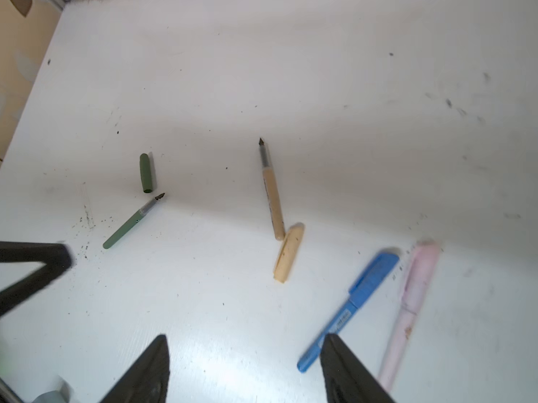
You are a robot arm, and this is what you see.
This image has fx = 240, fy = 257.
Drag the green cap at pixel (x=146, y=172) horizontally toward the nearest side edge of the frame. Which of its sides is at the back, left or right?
right
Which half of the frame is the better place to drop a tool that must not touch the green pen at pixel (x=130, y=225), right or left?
right
